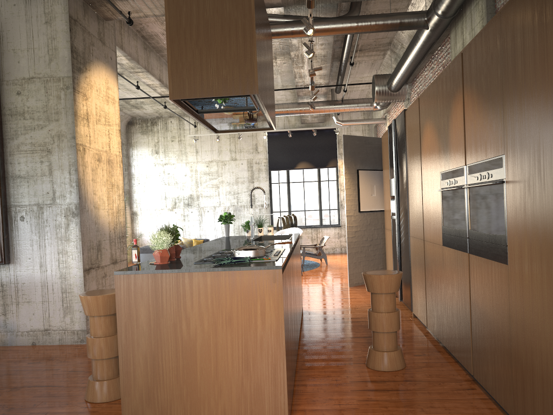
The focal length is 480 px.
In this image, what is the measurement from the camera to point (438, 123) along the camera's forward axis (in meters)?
5.17

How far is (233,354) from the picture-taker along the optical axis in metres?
3.49

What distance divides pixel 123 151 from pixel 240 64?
14887 mm

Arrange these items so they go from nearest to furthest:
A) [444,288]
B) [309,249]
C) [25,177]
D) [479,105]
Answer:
[479,105] < [444,288] < [25,177] < [309,249]

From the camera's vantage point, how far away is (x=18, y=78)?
20.6ft

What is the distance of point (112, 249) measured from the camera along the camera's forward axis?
23.7ft

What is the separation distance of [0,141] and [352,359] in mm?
5205

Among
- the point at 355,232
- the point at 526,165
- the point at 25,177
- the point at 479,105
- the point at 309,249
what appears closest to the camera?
the point at 526,165

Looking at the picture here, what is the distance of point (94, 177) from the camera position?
672cm

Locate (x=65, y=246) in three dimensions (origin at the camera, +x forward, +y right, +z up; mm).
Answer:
(6300, -2776, -305)

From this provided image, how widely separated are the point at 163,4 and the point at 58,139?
8.02ft

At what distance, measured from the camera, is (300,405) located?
13.3 feet

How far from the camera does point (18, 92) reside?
6283 mm

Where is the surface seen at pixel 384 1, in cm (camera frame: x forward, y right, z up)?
(849, 191, 393)

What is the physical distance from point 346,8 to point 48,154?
5.78m

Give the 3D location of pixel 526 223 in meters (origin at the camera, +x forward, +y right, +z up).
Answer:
(3.12, 1.63, -0.01)

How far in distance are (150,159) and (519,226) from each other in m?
15.8

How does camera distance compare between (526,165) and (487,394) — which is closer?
(526,165)

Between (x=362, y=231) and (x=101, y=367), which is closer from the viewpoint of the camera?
(x=101, y=367)

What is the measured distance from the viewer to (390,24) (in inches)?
276

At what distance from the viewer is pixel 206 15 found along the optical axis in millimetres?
3490

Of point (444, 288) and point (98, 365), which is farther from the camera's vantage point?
point (444, 288)

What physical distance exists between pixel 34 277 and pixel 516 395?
18.9 ft
